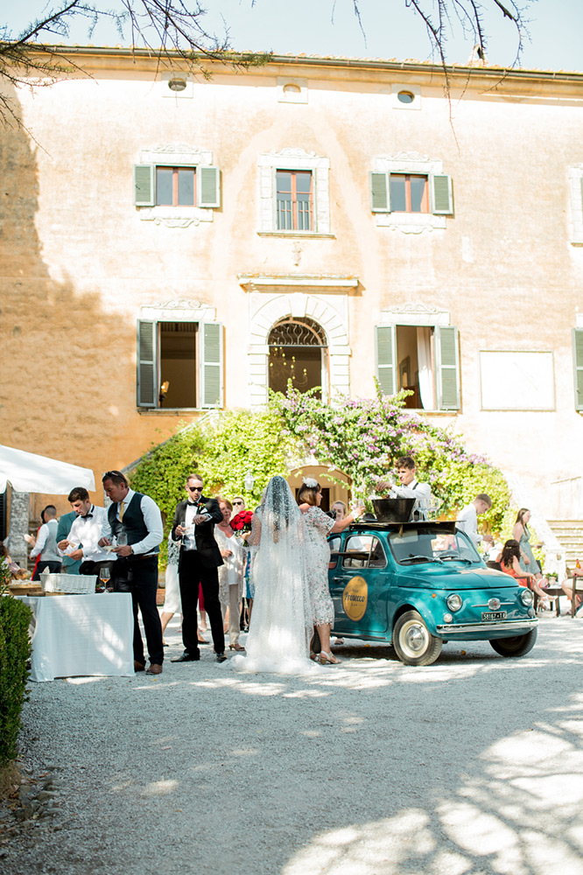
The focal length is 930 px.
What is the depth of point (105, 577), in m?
8.523
